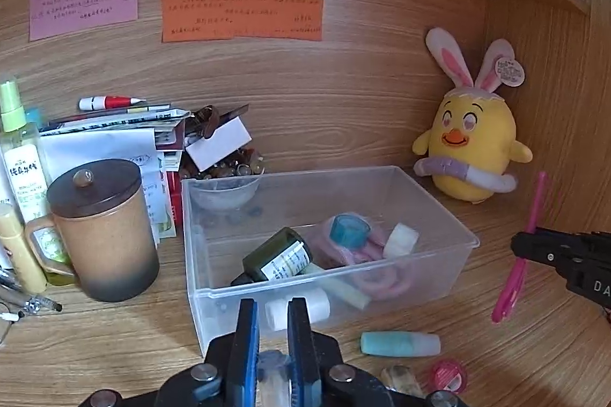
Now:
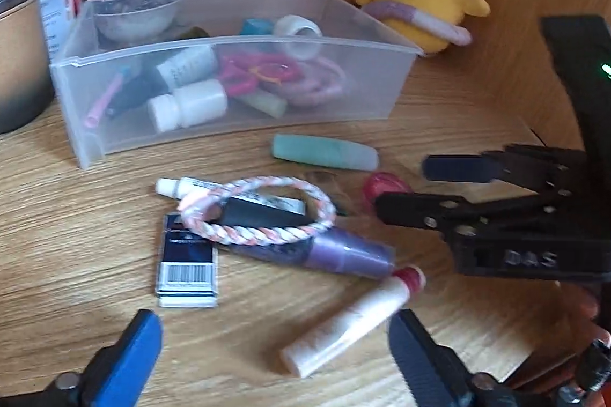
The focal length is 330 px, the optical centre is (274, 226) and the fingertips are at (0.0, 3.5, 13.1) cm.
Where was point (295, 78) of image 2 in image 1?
[378, 277]
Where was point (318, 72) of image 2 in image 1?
[395, 270]
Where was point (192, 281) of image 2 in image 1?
out of view
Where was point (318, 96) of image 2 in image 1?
[395, 291]
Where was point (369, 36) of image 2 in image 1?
[435, 219]
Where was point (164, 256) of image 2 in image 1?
out of view
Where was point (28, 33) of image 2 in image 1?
[138, 222]
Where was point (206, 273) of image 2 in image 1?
out of view
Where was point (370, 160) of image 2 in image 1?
[435, 347]
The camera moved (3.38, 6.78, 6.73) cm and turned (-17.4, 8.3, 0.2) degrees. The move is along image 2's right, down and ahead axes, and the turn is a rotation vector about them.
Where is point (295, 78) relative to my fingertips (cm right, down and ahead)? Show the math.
Same point in image 1: (378, 277)
Lens distortion: too large to triangulate
Depth ≈ 20.5 cm
Right of the camera ≈ 1.4 cm
Down from the camera ≈ -9.9 cm
From the fingertips = (right, down, depth) − fingertips = (1.4, -9.9, 20.5) − (0.0, 3.5, 13.1) = (1.4, -13.4, 7.4) cm
Between the fingers? no
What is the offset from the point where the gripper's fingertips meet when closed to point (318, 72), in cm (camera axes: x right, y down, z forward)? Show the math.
Same point in image 1: (395, 270)
Lens distortion: too large to triangulate
Depth ≈ 20.6 cm
Right of the camera ≈ 3.0 cm
Down from the camera ≈ -10.5 cm
From the fingertips = (right, down, depth) − fingertips = (3.0, -10.5, 20.6) − (0.0, 3.5, 13.1) = (3.0, -14.0, 7.5) cm
Between the fingers? no
